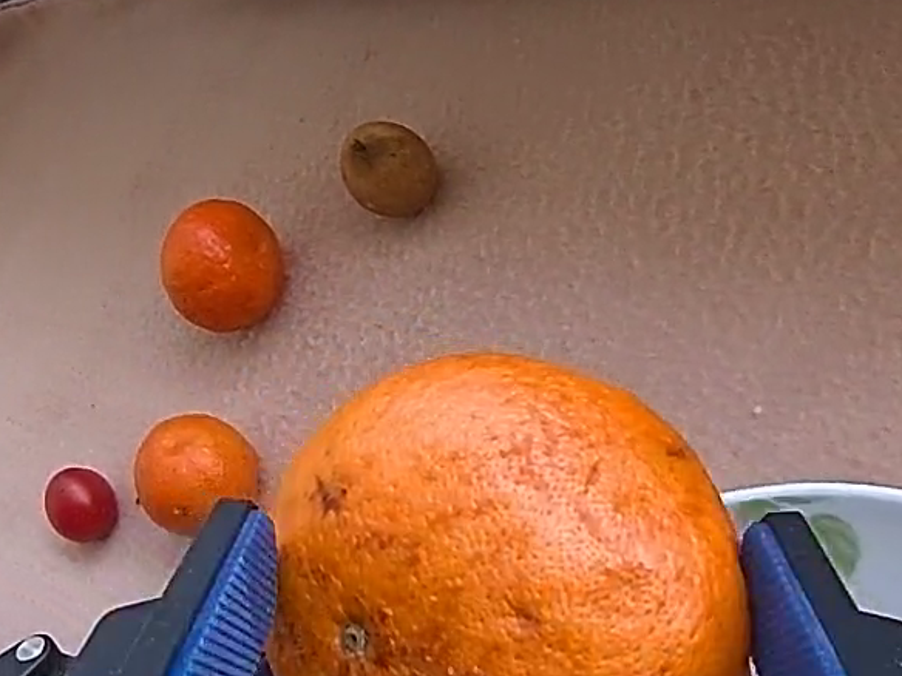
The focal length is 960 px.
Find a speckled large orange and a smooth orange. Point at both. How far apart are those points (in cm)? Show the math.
Speckled large orange: at (510, 594), depth ≈ 10.3 cm
Smooth orange: at (220, 261), depth ≈ 27.7 cm
Offset across the image ≈ 9.4 cm
Depth offset = 27.7 - 10.3 = 17.4 cm
Total distance = sqrt(offset across the image^2 + depth offset^2) = sqrt(9.4^2 + 17.4^2) = 19.8 cm
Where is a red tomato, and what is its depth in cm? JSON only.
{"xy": [82, 505], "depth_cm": 28.9}
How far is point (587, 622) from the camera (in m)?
0.101
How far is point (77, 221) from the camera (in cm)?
37.1
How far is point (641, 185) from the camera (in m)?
0.251
